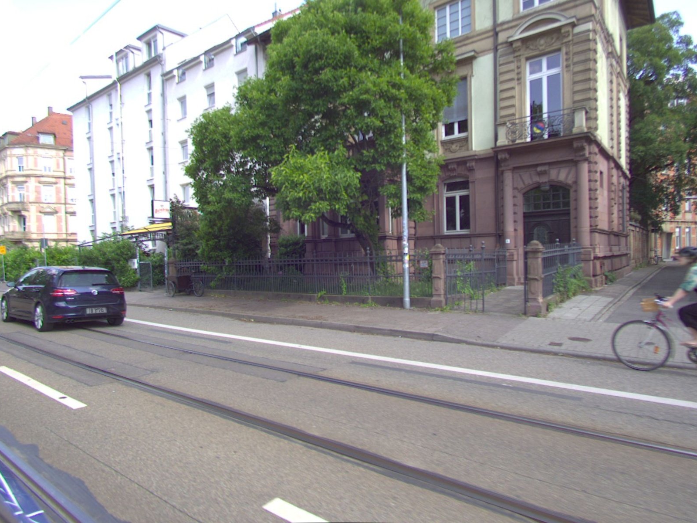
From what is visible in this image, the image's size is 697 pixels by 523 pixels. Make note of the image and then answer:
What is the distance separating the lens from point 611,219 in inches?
679

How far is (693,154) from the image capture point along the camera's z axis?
32223mm

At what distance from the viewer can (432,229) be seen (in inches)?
714

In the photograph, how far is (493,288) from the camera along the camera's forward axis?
1434 cm

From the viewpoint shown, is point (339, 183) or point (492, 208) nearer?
point (339, 183)

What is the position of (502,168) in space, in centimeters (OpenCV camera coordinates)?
(561, -331, 1590)

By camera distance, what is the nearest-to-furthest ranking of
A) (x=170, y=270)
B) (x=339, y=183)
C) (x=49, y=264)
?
1. (x=339, y=183)
2. (x=170, y=270)
3. (x=49, y=264)

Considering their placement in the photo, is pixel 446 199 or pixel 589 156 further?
pixel 446 199

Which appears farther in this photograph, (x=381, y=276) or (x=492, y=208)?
(x=492, y=208)

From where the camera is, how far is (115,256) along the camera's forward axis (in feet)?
72.6

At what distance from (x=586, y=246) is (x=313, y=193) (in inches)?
371

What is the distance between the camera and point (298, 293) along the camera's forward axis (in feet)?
53.6

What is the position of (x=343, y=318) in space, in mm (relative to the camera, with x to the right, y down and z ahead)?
(-149, 1473, 11476)

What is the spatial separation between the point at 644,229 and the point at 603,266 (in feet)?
63.0

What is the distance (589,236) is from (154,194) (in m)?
28.3

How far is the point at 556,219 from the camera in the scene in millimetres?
15371

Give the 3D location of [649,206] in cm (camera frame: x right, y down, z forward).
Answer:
(2193, -388, 3189)

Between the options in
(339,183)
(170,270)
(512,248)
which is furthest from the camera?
(170,270)

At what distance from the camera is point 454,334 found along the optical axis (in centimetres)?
883

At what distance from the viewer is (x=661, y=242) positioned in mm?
40133

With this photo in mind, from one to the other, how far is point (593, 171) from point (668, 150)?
16399mm

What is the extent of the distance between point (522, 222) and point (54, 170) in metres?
58.6

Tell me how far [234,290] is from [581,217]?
42.0 feet
